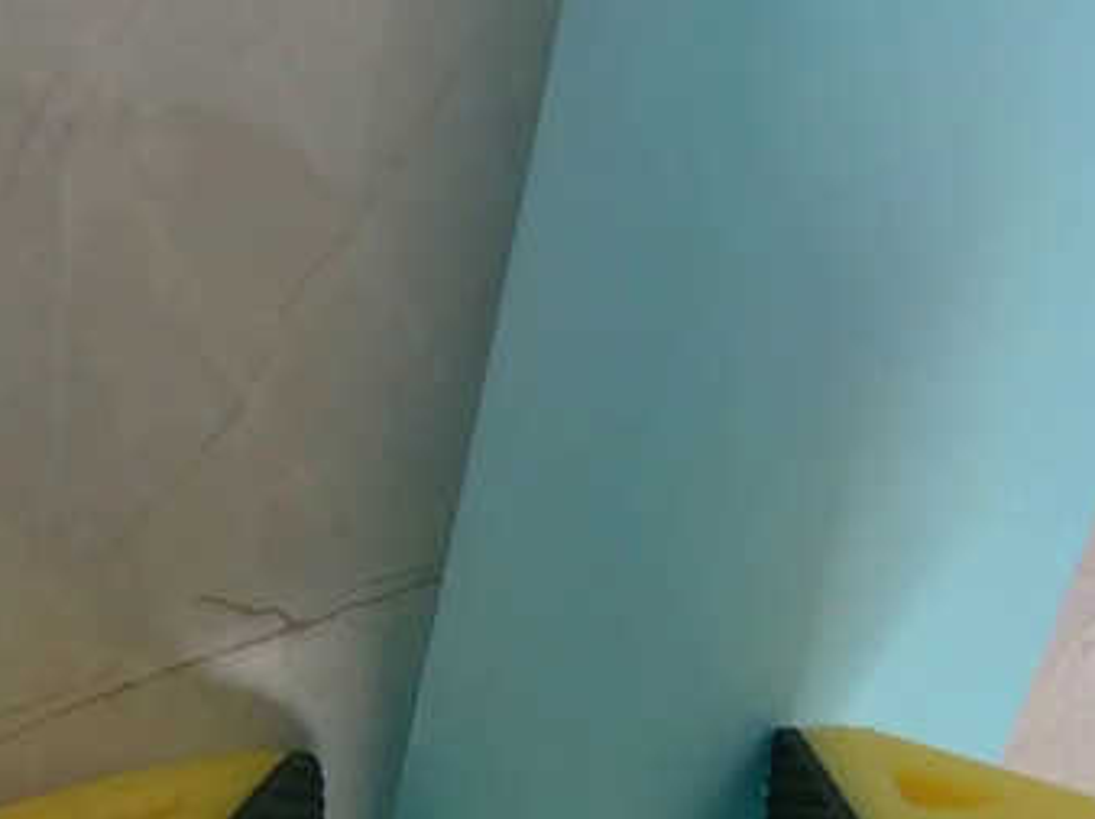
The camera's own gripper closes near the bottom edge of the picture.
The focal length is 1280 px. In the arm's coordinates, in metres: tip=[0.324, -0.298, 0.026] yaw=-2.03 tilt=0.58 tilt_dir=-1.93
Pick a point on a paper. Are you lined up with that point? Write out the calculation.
Paper: at (963, 114)
Going straight down, the gripper lands at: (530, 789)
Gap right in the image ~ 0.039 m
Gap up in the image ~ 0.045 m
Image right, in the arm's axes = (cos(yaw), sin(yaw)) = (cos(-2.03), sin(-2.03)) = (-0.443, -0.896)
Image up, in the arm's axes = (-sin(yaw), cos(yaw)) = (0.896, -0.443)
Move = gap right * image right + gap up * image up = 0.039 * (-0.443, -0.896) + 0.045 * (0.896, -0.443) = (0.023, -0.055) m
Target = tip + move = (0.324, -0.298) + (0.023, -0.055) = (0.347, -0.353) m
Length of the move = sqrt(0.023**2 + (-0.055)**2) = 0.060 m
Lined up (within 0.02 m)? 0.060 >= 0.02, so no
